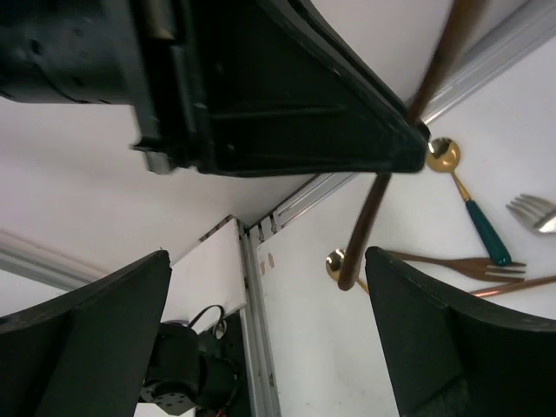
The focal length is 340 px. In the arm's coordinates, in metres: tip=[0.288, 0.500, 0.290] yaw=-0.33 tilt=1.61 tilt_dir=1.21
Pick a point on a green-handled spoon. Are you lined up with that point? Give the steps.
Green-handled spoon: at (445, 155)
Where the gripper would land if it went straight down: (454, 389)
Error right in the picture ≈ 0.080 m (as if seen from straight overhead; perspective puts the point's pixel left of the landing spot)
Error up in the picture ≈ 0.236 m
Picture right, in the arm's axes = (cos(yaw), sin(yaw)) = (cos(-0.33), sin(-0.33)) = (0.946, -0.324)
Picture up, in the arm's axes = (-sin(yaw), cos(yaw)) = (0.324, 0.946)
Move = error right × picture right + error up × picture up = 0.080 × (0.946, -0.324) + 0.236 × (0.324, 0.946) = (0.152, 0.197) m
Goal = tip + move = (0.288, 0.500) + (0.152, 0.197) = (0.440, 0.697) m
Length of the move = √(0.152² + 0.197²) = 0.249 m
Lined up (within 0.02 m)? 0.249 ≥ 0.02, so no
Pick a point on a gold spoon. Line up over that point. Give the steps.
Gold spoon: at (334, 260)
Where the gripper would land if it went straight down: (454, 389)
Error right in the picture ≈ -0.088 m
Error up in the picture ≈ 0.165 m
Picture right, in the arm's axes = (cos(yaw), sin(yaw)) = (cos(-0.33), sin(-0.33)) = (0.946, -0.324)
Picture up, in the arm's axes = (-sin(yaw), cos(yaw)) = (0.324, 0.946)
Move = error right × picture right + error up × picture up = -0.088 × (0.946, -0.324) + 0.165 × (0.324, 0.946) = (-0.030, 0.185) m
Goal = tip + move = (0.288, 0.500) + (-0.030, 0.185) = (0.258, 0.685) m
Length of the move = √((-0.030)² + 0.185²) = 0.187 m
Lined up to begin with (within 0.02 m)? 0.187 ≥ 0.02, so no
